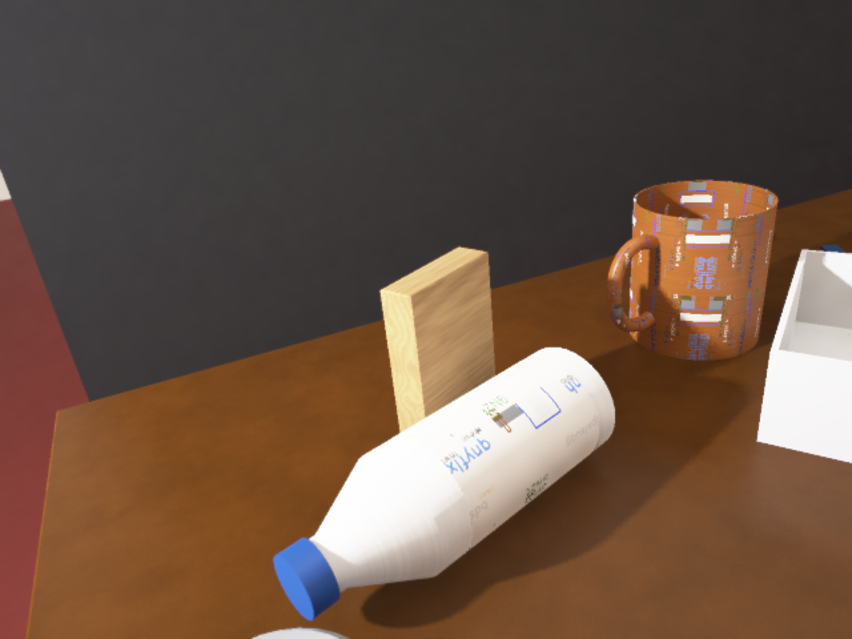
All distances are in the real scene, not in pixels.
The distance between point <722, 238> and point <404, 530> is 28.2cm.
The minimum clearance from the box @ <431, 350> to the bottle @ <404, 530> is 1.0cm.
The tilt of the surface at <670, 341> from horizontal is 90°.
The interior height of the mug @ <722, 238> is 10.0cm.
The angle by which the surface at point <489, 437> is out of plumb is 58°.
